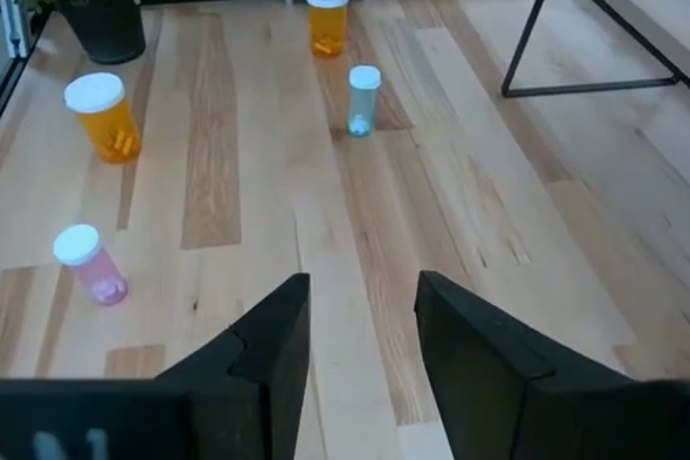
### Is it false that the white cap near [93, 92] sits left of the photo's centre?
no

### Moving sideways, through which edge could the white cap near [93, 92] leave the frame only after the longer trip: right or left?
right

